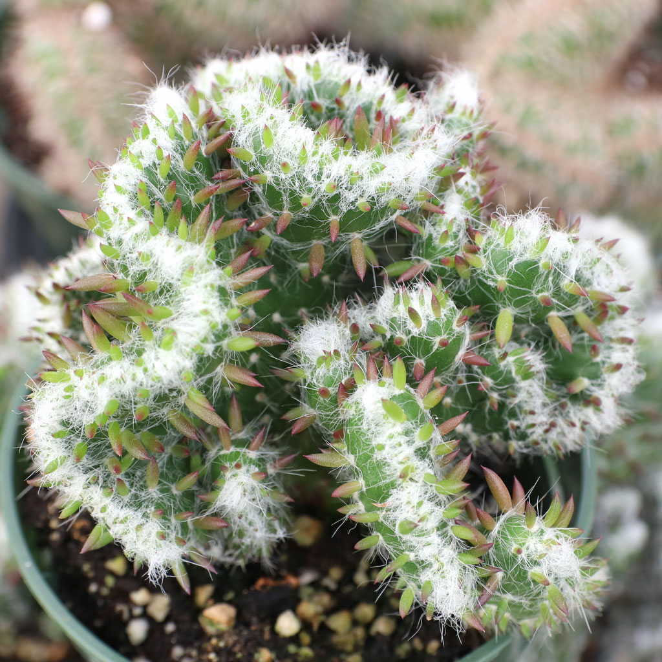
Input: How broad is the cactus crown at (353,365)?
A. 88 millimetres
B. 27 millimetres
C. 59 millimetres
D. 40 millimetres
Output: A. 88 millimetres
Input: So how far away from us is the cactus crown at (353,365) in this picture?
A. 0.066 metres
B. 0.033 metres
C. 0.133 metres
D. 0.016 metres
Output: C. 0.133 metres
